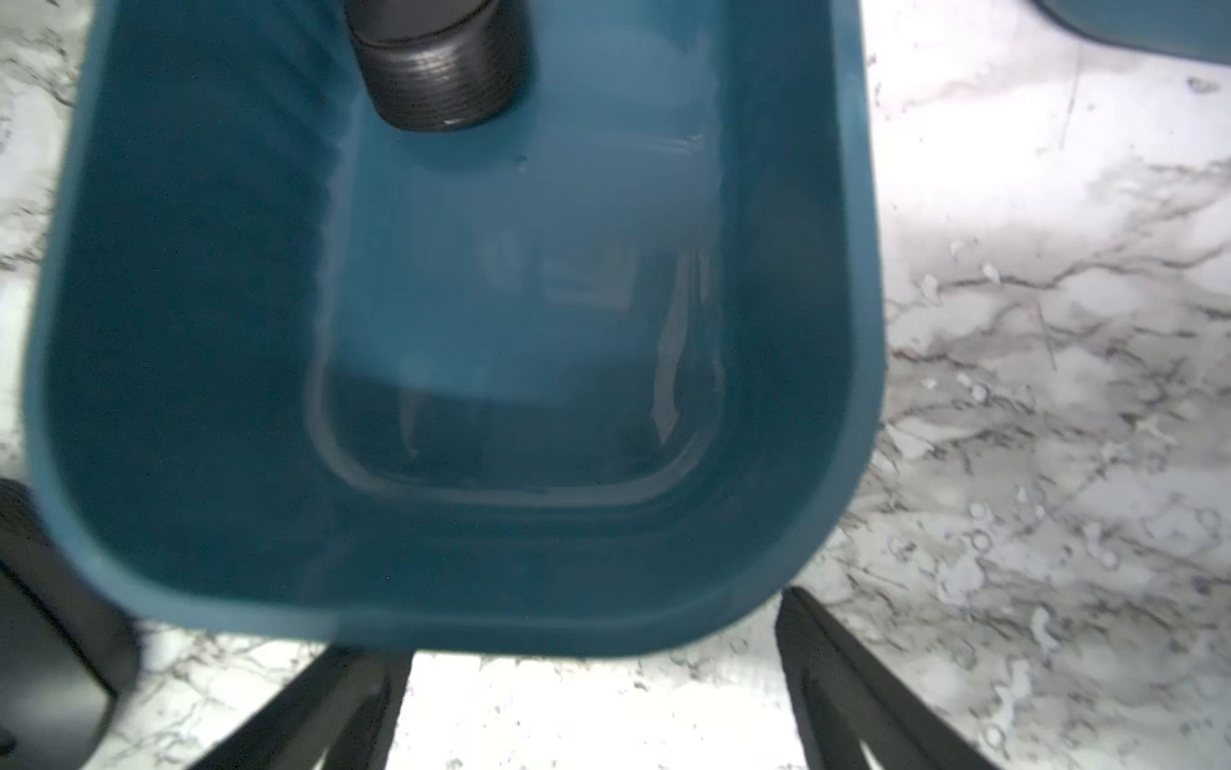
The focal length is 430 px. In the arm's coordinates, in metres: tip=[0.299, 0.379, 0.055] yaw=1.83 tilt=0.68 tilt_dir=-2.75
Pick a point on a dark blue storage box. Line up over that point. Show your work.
Dark blue storage box: pixel (532, 298)
Spot straight below the gripper: (617, 584)
Error right in the image ≈ -0.029 m
Error up in the image ≈ 0.083 m
Image right, in the arm's axes = (cos(yaw), sin(yaw)) = (cos(1.83), sin(1.83)) = (-0.256, 0.967)
Image up, in the arm's axes = (-sin(yaw), cos(yaw)) = (-0.967, -0.256)
Move = error right · image right + error up · image up = -0.029 · (-0.256, 0.967) + 0.083 · (-0.967, -0.256) = (-0.073, -0.049) m
Target = tip + move = (0.299, 0.379) + (-0.073, -0.049) = (0.226, 0.330) m
Length of the move = √((-0.073)² + (-0.049)²) = 0.088 m
Lined up before moving (within 0.02 m)? 0.088 ≥ 0.02, so no
